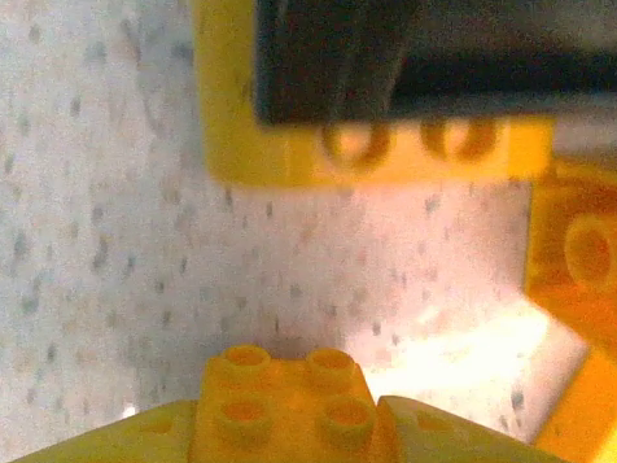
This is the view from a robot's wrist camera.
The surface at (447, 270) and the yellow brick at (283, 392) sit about 4 cm from each other.
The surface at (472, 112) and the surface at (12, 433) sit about 11 cm from each other.
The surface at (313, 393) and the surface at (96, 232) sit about 5 cm from each other.
